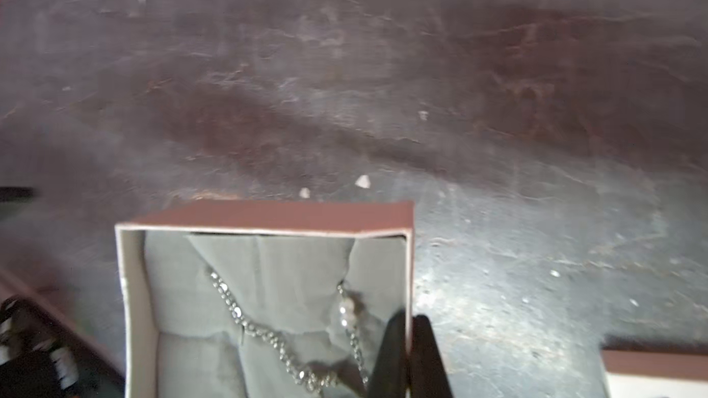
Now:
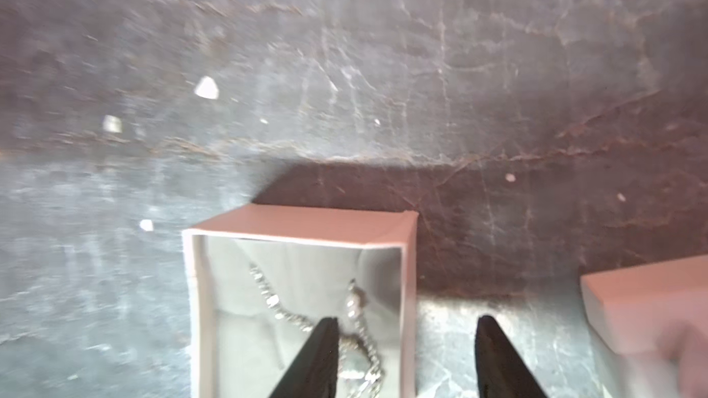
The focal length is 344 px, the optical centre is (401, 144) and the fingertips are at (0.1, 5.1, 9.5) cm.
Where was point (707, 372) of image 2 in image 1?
out of view
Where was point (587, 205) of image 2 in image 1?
[609, 303]
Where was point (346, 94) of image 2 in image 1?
[449, 200]
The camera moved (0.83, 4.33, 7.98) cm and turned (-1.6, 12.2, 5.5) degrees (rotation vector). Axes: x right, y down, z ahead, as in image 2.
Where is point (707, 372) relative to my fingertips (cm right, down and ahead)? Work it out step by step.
In image 1: out of view, so can't triangulate
Estimated depth ≈ 10.0 cm
Right of the camera ≈ 8.9 cm
Down from the camera ≈ 6.2 cm
Offset = (right, down, depth) − fingertips = (8.9, 6.2, 10.0) − (0.1, 5.1, 9.5) = (8.8, 1.1, 0.5) cm
Between the fingers? no
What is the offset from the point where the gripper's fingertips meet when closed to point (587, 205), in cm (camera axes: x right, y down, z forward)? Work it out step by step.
In image 1: (609, 303)
Lens distortion: small
With the camera's turn undone = (609, 303) rotated by (1.6, -12.2, -5.5) degrees = (529, 262)
Disparity in x = 529 − 587 = -58 px
Pixels from centre = 529 − 401 = 128 px
Depth = (focal length × move right − pixels from centre × move ahead) ÷ disparity = (344 × 0.83 − 128 × 7.98) ÷ (-58) = (285.52 − 1021.44) ÷ (-58) = -735.92 ÷ (-58) = 12.7 cm
Right of the camera ≈ 6.9 cm
Down from the camera ≈ 2.1 cm
Offset = (right, down, depth) − fingertips = (6.9, 2.1, 12.7) − (0.1, 5.1, 9.5) = (6.8, -3.0, 3.2) cm
Between the fingers? no
